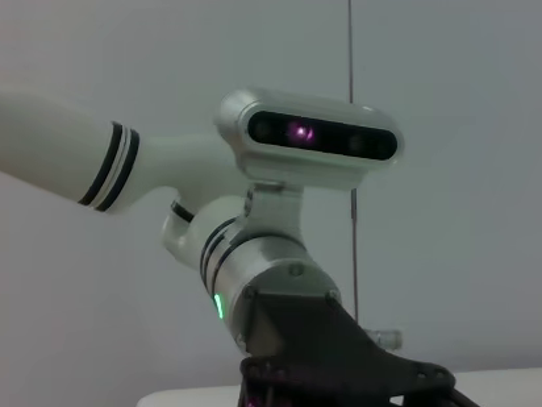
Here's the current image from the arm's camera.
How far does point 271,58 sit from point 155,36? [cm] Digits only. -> 11
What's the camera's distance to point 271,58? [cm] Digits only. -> 77
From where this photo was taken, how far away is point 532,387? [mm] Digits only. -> 744
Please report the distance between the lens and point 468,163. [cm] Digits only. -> 79
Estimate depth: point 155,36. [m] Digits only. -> 0.76
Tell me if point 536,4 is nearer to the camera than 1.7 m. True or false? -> true
